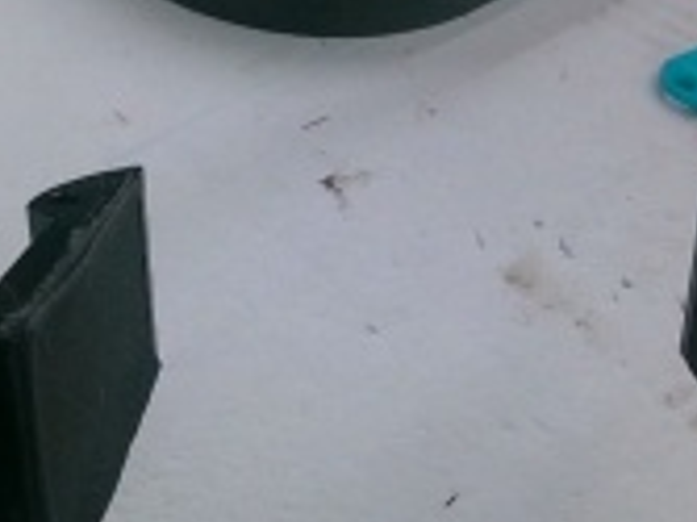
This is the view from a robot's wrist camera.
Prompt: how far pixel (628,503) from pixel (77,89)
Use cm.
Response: roughly 16.7 cm

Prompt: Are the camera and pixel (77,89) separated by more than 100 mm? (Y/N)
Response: Y

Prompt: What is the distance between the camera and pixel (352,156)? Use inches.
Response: The camera is 9.1 in from pixel (352,156).

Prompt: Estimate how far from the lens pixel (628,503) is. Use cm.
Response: Pixel (628,503) sits about 17.8 cm away.

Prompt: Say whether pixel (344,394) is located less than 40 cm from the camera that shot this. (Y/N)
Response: Y

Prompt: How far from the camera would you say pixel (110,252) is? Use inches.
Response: Looks like 3.6 in.

